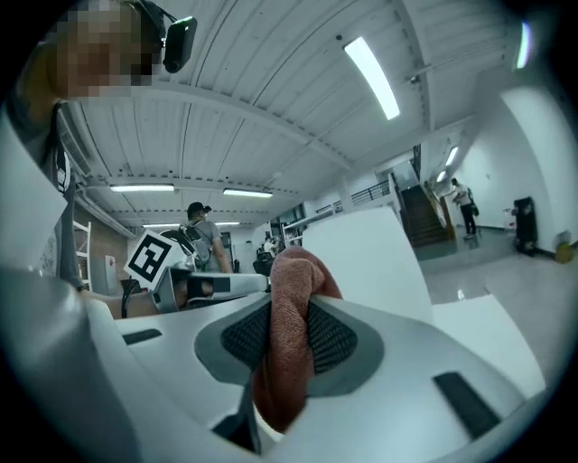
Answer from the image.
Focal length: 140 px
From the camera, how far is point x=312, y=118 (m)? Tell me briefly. Relative to the camera, point x=312, y=118 sits at a depth of 1.72 m.
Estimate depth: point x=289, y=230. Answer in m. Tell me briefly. The range from the camera to point x=289, y=230 is 4.44 m.
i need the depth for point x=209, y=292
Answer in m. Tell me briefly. The camera is separated from point x=209, y=292 by 0.15 m.
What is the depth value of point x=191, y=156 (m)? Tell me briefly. Point x=191, y=156 appears at a camera distance of 1.91 m.
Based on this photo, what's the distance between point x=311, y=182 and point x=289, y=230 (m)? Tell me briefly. From point x=311, y=182 to point x=289, y=230 it is 1.66 m.
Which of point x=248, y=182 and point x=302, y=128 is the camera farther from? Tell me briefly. Depth comparison of point x=248, y=182 and point x=302, y=128: the farther is point x=248, y=182.
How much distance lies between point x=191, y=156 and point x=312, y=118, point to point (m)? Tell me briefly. In the real scene, point x=191, y=156 and point x=312, y=118 are separated by 2.10 m, point to point.
